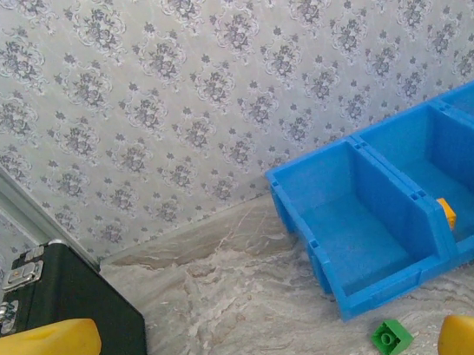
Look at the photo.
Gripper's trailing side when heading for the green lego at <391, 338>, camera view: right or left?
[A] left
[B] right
[A]
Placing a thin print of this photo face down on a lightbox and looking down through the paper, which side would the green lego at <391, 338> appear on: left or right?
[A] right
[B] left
[B]
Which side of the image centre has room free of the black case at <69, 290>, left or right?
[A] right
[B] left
[A]
